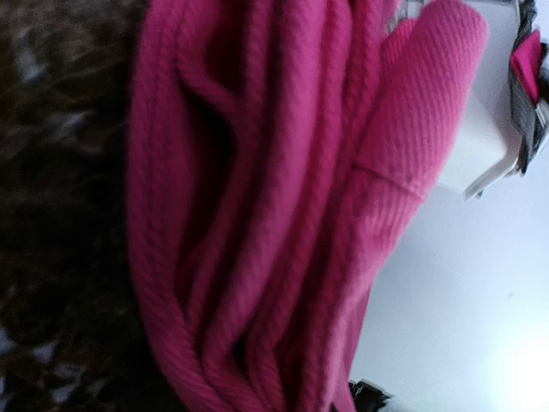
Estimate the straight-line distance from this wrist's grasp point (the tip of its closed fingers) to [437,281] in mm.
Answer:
701

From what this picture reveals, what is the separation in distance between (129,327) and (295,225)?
1.83 inches

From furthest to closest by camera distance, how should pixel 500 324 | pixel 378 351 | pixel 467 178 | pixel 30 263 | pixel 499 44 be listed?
pixel 378 351 > pixel 500 324 > pixel 467 178 > pixel 499 44 > pixel 30 263

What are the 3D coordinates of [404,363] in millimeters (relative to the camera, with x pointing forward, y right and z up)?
(667, 375, -427)

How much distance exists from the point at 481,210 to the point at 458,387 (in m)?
0.489

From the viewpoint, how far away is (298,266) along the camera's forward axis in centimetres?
5.4

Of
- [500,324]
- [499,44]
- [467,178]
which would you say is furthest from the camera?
[500,324]

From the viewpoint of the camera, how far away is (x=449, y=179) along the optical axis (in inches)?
18.51

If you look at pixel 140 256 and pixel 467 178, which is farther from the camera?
pixel 467 178

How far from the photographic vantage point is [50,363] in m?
0.042

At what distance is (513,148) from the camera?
0.827 feet

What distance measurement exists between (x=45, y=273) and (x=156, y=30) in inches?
1.87

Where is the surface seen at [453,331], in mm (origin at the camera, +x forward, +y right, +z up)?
(609, 481, -322)

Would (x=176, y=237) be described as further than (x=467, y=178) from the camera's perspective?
No

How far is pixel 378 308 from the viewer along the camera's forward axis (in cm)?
70.7

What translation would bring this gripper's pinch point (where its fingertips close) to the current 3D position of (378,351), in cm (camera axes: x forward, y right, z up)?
(61.1, 30.4, -34.2)

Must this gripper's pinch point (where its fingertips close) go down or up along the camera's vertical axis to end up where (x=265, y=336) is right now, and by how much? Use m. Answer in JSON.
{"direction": "up", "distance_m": 0.029}

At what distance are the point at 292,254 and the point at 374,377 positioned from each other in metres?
0.862

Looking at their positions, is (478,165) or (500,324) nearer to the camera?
(478,165)

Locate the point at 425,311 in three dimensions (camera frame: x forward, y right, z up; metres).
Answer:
(0.648, 0.404, -0.266)

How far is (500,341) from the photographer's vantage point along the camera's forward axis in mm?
541

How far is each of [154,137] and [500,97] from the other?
1.261 ft

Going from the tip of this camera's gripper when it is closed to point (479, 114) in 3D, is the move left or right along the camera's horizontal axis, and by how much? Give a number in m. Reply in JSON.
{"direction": "right", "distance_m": 0.250}

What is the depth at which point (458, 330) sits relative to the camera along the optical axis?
60.2 cm

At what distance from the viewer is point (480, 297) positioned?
0.578m

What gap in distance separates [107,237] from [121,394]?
0.046 meters

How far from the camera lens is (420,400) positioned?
634 mm
